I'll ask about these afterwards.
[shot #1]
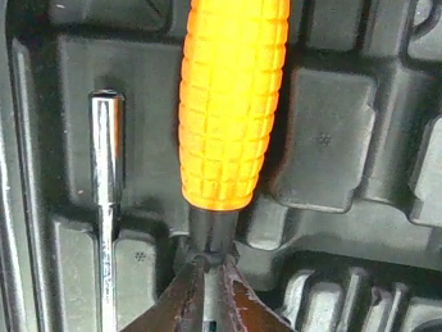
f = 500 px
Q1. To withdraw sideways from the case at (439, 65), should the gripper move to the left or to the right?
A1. Left.

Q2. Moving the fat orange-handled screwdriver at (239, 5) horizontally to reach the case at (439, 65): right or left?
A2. Right.

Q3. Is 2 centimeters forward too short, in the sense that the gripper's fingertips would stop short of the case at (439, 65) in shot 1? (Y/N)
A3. Y.

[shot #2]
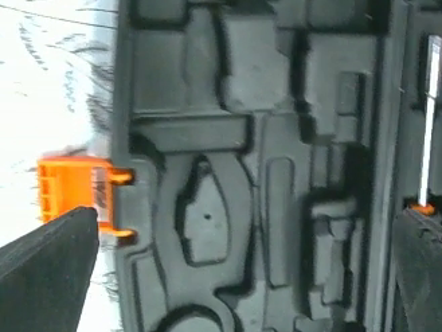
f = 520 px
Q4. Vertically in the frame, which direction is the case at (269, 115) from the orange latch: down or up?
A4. Up.

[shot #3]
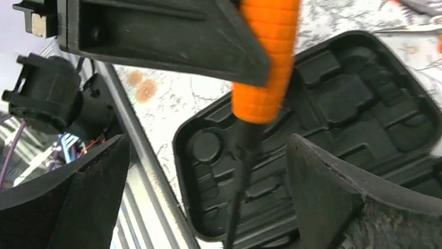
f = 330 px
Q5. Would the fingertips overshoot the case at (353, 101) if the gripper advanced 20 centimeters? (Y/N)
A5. Y.

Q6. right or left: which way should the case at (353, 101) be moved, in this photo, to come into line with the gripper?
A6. Left.

